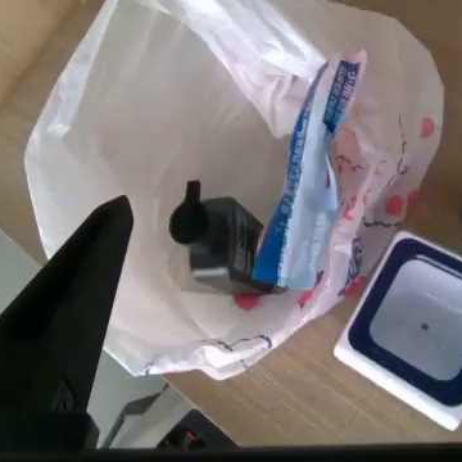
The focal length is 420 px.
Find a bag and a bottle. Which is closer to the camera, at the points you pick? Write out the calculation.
Bag: at (150, 123), depth ≈ 39.1 cm
Bottle: at (213, 225), depth ≈ 29.8 cm
Compare the depths: 29.8 < 39.1
Closer: bottle
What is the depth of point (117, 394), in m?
1.121
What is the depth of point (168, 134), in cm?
40.8
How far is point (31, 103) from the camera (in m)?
0.608
